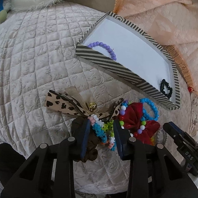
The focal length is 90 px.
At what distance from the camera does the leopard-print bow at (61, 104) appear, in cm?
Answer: 11.8 centimeters.
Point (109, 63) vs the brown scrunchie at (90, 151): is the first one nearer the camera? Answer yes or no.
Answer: No.
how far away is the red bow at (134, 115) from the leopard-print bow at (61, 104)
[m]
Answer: 0.124 meters.
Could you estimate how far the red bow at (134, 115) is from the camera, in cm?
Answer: 16.1 centimeters.
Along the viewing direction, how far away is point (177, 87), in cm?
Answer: 24.7 centimeters.
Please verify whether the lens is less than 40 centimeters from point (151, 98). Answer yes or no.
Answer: Yes.
